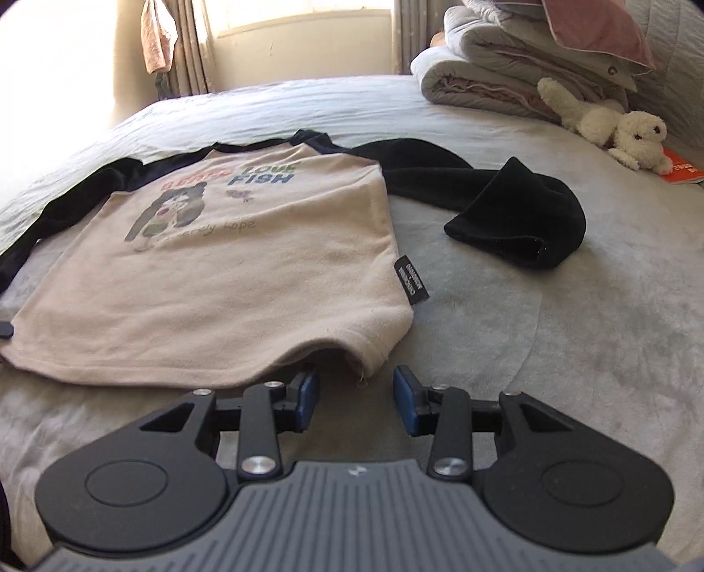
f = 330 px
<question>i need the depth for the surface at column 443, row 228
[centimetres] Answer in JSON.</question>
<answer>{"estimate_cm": 26.8}</answer>
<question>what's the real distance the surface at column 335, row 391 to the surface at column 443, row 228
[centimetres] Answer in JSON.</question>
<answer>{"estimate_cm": 17.3}</answer>
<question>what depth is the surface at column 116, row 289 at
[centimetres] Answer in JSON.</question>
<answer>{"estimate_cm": 23.0}</answer>
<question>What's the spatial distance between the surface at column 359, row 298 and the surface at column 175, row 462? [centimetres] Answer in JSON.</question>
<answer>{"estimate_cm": 16.0}</answer>
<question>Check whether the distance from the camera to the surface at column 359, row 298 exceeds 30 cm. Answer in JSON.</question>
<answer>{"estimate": false}</answer>
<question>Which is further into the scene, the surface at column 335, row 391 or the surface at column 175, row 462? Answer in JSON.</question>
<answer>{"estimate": "surface at column 335, row 391"}</answer>
